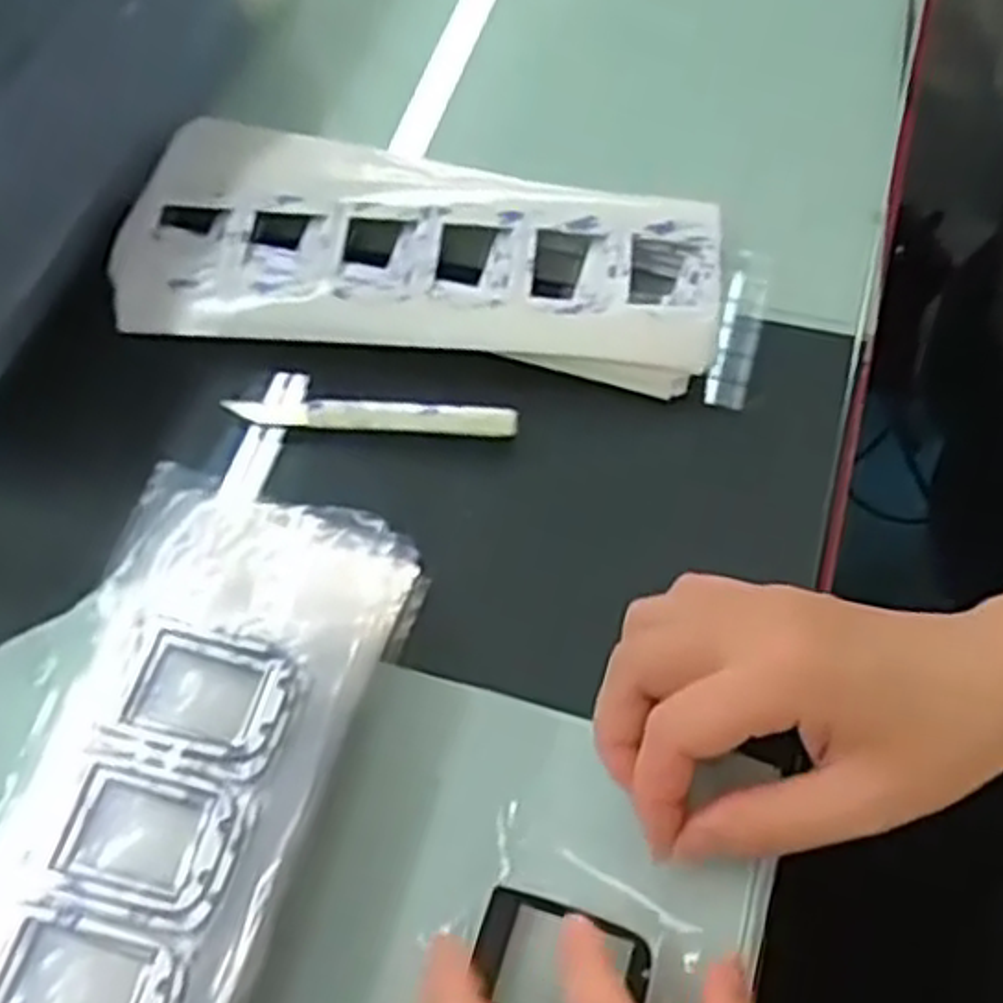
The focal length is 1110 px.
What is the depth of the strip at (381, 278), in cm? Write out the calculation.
Edge pixels: (122, 222), (725, 293)
Actual span parallel to the image plane ≈ 24.8 cm
Span in the image = √((725 - 122)² + (293 - 222)²) = 607 px
Distance = focal length · actual span / span in the image = 1110 · 24.8 / 607 = 45.4 cm
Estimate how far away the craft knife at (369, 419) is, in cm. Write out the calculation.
Edge pixels: (226, 409), (517, 424)
Actual span parallel to the image plane ≈ 11.0 cm
Span in the image = √((517 - 226)² + (424 - 409)²) = 291 px
Distance = focal length · actual span / span in the image = 1110 · 11.0 / 291 = 42.0 cm
